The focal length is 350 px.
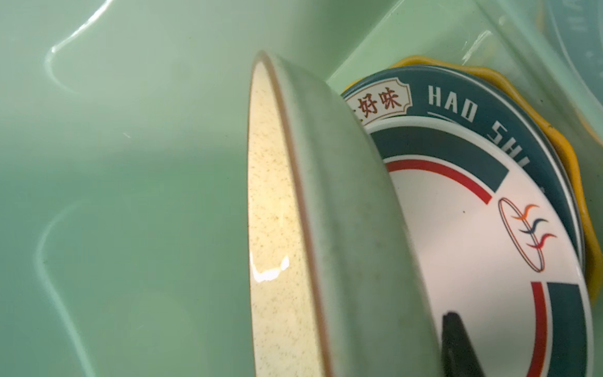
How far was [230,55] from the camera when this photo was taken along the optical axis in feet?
0.739

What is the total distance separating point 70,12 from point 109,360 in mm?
148

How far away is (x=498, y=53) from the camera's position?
0.568 feet

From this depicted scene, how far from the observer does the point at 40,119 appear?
22.0cm

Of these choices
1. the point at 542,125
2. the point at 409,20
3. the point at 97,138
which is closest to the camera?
the point at 542,125

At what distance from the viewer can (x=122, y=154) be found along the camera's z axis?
0.247 metres

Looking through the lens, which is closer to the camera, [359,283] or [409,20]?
[359,283]

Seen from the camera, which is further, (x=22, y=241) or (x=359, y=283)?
(x=22, y=241)

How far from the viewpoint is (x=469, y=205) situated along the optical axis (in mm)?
159

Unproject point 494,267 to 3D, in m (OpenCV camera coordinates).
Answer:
(0.090, 0.036, 0.153)

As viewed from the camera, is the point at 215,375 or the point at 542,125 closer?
the point at 542,125

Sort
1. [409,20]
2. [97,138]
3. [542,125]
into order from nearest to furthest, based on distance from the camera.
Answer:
[542,125]
[409,20]
[97,138]

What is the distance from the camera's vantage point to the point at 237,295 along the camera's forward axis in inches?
9.59

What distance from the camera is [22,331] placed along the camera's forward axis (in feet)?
0.659

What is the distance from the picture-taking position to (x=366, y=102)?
202mm

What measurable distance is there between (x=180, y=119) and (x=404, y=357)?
0.221 meters

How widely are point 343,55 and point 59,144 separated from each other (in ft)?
0.551

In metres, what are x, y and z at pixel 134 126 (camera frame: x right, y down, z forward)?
(-0.094, -0.037, 0.244)

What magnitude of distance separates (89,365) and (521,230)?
0.664ft

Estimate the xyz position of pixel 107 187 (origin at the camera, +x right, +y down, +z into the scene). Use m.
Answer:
(-0.103, -0.004, 0.241)

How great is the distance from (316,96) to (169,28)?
0.142 m

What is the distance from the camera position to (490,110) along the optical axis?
0.148m
